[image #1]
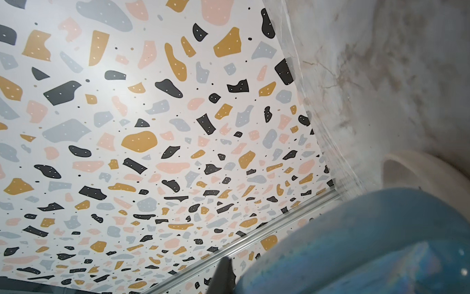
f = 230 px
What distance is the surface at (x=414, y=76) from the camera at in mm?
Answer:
About 84 millimetres
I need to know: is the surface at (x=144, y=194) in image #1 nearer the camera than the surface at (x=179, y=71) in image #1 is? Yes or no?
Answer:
No
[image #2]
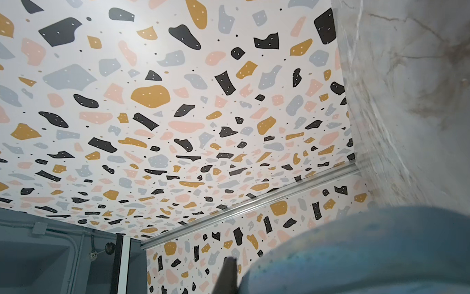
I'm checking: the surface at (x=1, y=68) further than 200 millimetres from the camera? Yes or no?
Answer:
Yes
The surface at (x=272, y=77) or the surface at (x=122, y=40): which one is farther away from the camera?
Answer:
The surface at (x=272, y=77)
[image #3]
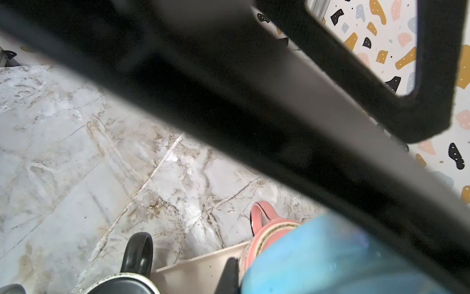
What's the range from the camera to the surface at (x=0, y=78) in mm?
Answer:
About 451 millimetres
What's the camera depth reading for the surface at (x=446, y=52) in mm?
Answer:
About 63 millimetres
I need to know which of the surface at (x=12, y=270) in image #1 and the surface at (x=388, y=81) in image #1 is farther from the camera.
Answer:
The surface at (x=12, y=270) in image #1
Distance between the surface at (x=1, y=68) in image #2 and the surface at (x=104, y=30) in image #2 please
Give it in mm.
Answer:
About 171 millimetres
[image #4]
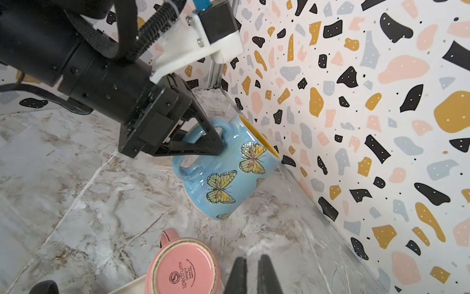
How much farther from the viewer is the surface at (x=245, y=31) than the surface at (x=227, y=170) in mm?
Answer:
About 374 millimetres
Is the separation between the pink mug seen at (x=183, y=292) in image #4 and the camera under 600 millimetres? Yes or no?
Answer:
Yes
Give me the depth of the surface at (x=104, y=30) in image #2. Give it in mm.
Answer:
About 329 millimetres
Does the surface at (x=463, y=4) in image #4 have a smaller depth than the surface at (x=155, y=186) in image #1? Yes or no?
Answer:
Yes
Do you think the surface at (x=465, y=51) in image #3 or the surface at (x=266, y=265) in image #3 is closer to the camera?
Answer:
The surface at (x=266, y=265) in image #3
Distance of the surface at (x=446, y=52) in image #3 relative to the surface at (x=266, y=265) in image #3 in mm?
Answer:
About 79 millimetres
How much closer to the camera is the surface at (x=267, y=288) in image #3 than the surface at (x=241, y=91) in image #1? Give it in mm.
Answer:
392 millimetres
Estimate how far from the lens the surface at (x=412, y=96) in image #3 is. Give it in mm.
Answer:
About 72 millimetres
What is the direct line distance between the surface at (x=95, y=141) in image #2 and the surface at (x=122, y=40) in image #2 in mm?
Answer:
About 258 millimetres
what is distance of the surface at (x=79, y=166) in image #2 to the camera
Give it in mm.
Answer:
About 591 millimetres
